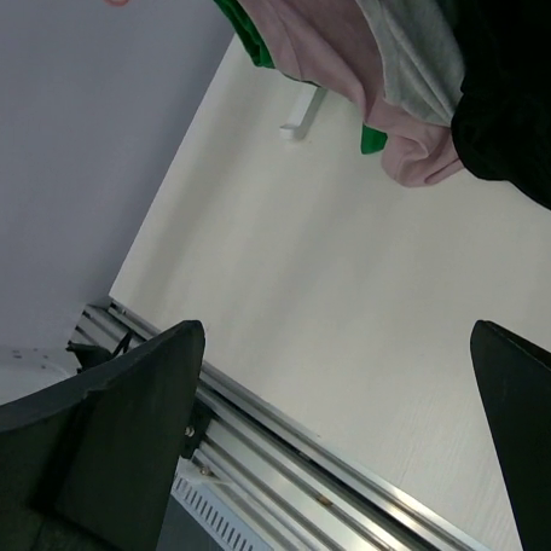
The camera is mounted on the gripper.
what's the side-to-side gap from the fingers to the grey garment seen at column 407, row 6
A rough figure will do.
Right 60 mm.

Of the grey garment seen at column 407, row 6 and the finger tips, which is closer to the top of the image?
The grey garment seen at column 407, row 6.

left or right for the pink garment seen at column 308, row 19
Left.

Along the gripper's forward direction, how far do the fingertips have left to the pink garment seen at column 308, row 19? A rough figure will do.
404 mm.

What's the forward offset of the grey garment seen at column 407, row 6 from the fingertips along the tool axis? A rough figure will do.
352 mm.

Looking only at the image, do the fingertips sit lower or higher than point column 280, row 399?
Higher.

